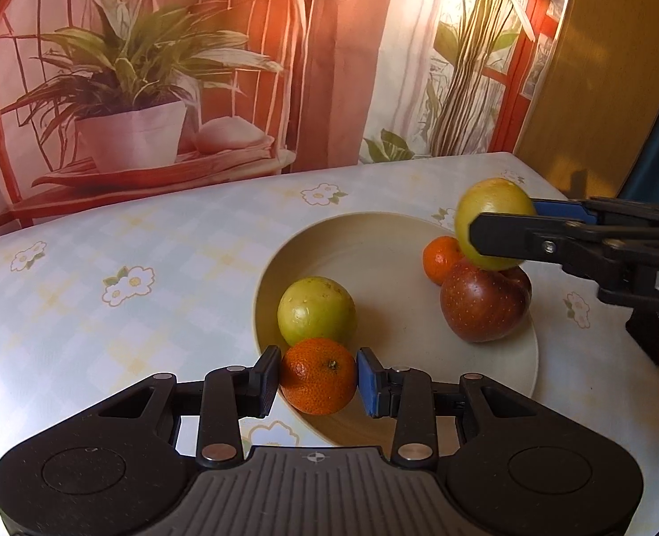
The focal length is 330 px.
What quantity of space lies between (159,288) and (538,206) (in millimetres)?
256

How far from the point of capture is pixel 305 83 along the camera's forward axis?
0.379 meters

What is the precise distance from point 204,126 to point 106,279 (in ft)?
0.751

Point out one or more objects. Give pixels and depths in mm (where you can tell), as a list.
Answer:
- red apple [484,306]: 183 mm
- wooden panel [600,85]
- orange tangerine [319,377]: 130 mm
- green apple [317,310]: 178 mm
- cream plate [381,245]: 267 mm

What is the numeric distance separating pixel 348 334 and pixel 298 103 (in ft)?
1.087

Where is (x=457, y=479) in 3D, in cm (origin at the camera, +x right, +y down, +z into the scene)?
(2.5, 4.0, 5.0)

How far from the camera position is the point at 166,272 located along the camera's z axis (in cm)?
23.5

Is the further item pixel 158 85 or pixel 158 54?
pixel 158 85

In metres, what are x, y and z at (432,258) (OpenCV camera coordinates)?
(0.077, -0.007, 0.242)

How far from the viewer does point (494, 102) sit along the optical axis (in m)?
0.500

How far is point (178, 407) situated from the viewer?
86mm

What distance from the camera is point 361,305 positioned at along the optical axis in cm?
23.0

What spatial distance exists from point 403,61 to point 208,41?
0.889 ft

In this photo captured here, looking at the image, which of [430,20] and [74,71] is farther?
[430,20]

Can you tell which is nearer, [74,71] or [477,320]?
[477,320]

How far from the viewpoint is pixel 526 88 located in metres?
0.508

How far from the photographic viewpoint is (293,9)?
29.4cm

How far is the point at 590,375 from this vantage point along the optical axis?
8.30 inches
